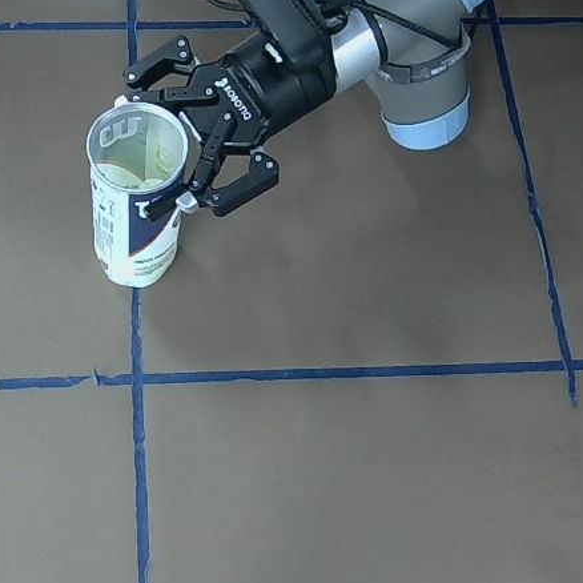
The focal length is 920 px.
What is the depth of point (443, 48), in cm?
73.6
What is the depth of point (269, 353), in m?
0.849
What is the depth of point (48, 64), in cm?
97.1
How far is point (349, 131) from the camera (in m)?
0.958
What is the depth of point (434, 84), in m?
0.772
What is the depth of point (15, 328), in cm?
84.8
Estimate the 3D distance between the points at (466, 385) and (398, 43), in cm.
32.3
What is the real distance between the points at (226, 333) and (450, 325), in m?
0.213
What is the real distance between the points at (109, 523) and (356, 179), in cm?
41.2
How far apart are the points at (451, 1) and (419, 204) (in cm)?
25.4
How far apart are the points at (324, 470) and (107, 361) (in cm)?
21.6
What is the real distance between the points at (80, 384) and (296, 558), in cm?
24.0
